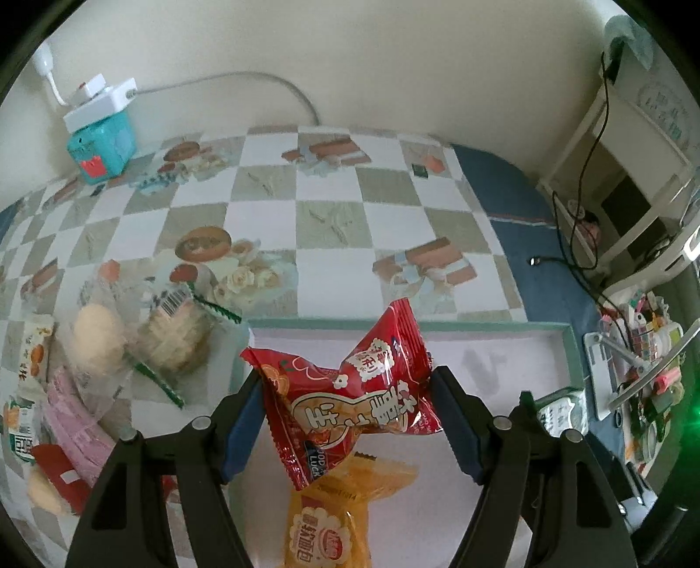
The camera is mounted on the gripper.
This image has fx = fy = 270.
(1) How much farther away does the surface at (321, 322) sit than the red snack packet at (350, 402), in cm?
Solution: 6.6 centimetres.
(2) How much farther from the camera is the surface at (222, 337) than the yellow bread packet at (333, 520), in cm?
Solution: 8.0 centimetres.
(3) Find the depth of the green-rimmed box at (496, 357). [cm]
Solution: 20.2 centimetres.
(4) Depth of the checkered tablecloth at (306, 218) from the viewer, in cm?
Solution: 23.3 centimetres.
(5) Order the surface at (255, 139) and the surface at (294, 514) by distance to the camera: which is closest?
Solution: The surface at (294, 514).
